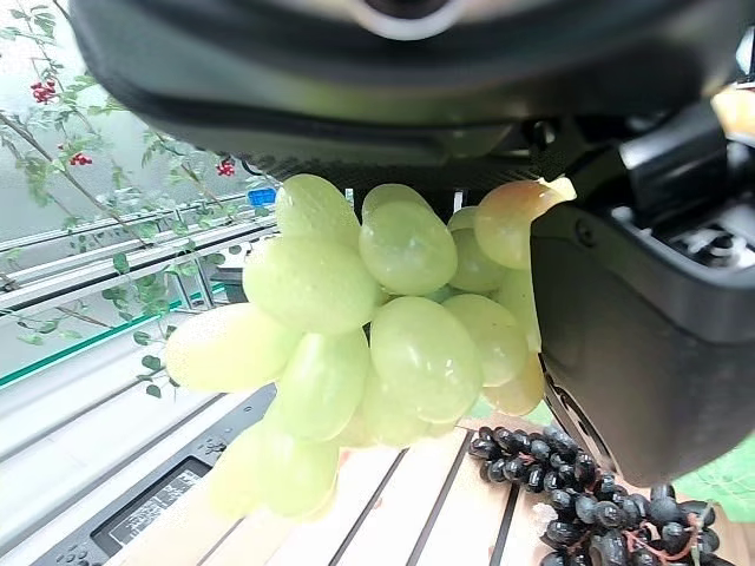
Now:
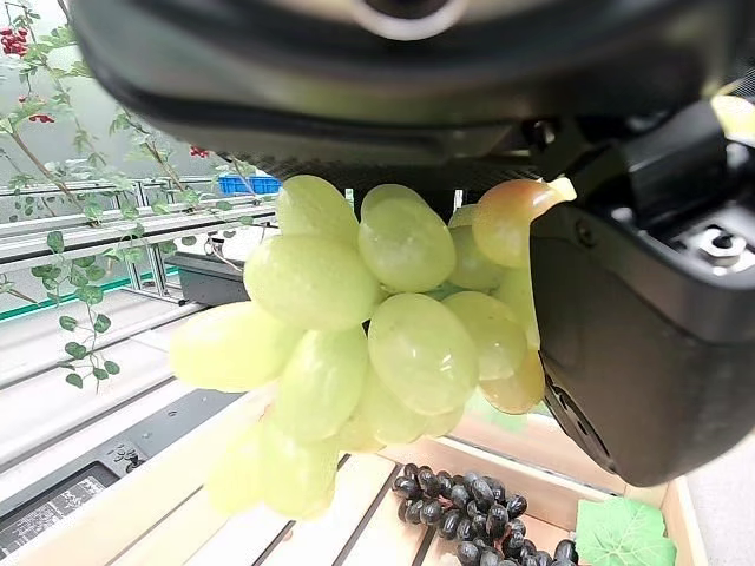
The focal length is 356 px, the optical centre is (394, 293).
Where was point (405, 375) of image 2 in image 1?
moved
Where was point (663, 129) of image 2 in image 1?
on the gripper
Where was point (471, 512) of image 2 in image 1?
[555, 463]
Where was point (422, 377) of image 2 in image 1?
moved
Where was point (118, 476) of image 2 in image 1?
[211, 466]
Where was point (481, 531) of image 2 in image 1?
[570, 479]
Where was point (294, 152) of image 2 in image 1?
on the gripper
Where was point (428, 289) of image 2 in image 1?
moved
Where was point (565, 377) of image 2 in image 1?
on the gripper
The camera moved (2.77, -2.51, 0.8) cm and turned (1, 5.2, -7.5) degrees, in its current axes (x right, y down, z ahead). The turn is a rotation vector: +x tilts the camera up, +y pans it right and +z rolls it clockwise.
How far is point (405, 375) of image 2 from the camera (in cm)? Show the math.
Same point in image 1: it moved, so can't triangulate
Estimated depth ~ 7.3 cm
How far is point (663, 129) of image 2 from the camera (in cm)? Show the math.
Same point in image 1: it moves with the camera, so can't triangulate
Estimated depth ~ 4.8 cm
